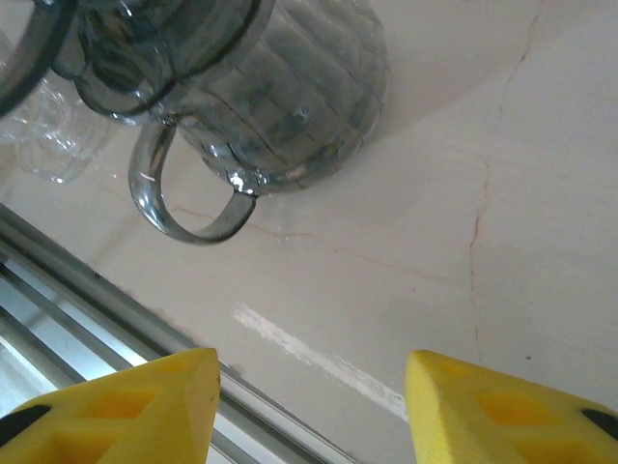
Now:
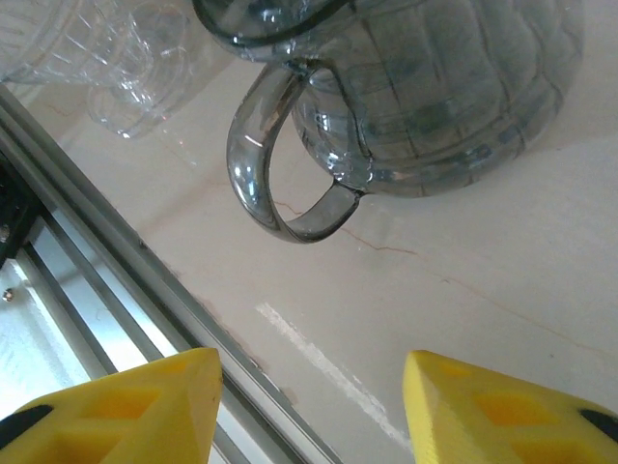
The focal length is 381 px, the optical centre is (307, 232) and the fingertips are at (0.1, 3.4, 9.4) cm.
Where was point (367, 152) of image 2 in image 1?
[249, 165]
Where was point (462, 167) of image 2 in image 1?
[324, 161]
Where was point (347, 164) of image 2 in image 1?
[243, 176]
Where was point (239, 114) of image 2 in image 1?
[134, 157]
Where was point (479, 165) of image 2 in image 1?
[335, 158]
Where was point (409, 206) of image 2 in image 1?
[300, 198]
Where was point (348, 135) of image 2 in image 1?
[231, 156]
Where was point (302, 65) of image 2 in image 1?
[169, 118]
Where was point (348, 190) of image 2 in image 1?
[246, 196]
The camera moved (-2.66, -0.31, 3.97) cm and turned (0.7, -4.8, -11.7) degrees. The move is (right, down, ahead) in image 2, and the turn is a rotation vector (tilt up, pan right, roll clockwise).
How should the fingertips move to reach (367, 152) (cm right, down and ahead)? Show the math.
Same point in image 1: (249, 165)
Lens distortion: small
Without the rotation = (249, 165) rotated by (-0.7, 4.8, 11.7) degrees = (295, 163)
Parallax in x = 295 - 367 = -72 px
Pixels from centre = 295 - 307 = -12 px
Depth = (focal length * move right - pixels from centre * move ahead) / parallax = (381 * (-2.66) - (-12) * 3.97) / (-72) = (-1013.46 - (-47.64)) / (-72) = -965.82 / (-72) = 13.4 cm
Right of the camera = (x - centre x) * depth / focal length = (367 - 307) * 13.4 / 381 = 2.1 cm
Down from the camera = (y - centre y) * depth / focal length = (152 - 232) * 13.4 / 381 = -2.8 cm
Offset = (right, down, depth) - fingertips = (2.1, -2.8, 13.4) - (0.1, 3.4, 9.4) = (2.0, -6.2, 4.0) cm
Would the fingertips close on that exact spot? no
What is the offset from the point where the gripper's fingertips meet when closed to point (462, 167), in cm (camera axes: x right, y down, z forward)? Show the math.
Same point in image 1: (324, 161)
Lens distortion: small
Without the rotation = (324, 161) rotated by (-0.7, 4.8, 11.7) degrees = (370, 173)
Parallax in x = 370 - 462 = -92 px
Pixels from centre = 370 - 307 = 63 px
Depth = (focal length * move right - pixels from centre * move ahead) / parallax = (381 * (-2.66) - 63 * 3.97) / (-92) = (-1013.46 - 250.11) / (-92) = -1263.57 / (-92) = 13.7 cm
Right of the camera = (x - centre x) * depth / focal length = (462 - 307) * 13.7 / 381 = 5.6 cm
Down from the camera = (y - centre y) * depth / focal length = (167 - 232) * 13.7 / 381 = -2.3 cm
Offset = (right, down, depth) - fingertips = (5.6, -2.3, 13.7) - (0.1, 3.4, 9.4) = (5.5, -5.7, 4.3) cm
Would the fingertips close on that exact spot? no
